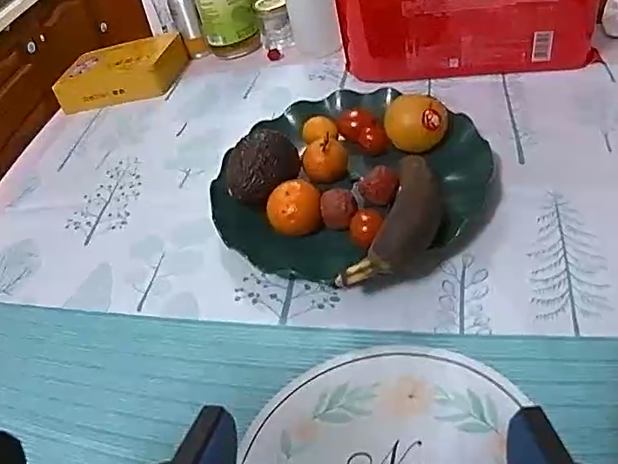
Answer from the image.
Is a rightward move in the image the correct choice for getting from the avocado to the red tomato at (366,217)?
Yes
Suppose the red tomato at (366,217) is pushed on its left side, camera view. Does it slide toward the avocado?
No
Which way should the camera pan to bring the dark green fruit plate at (463,162) to the centre of the view, right or left?
Right
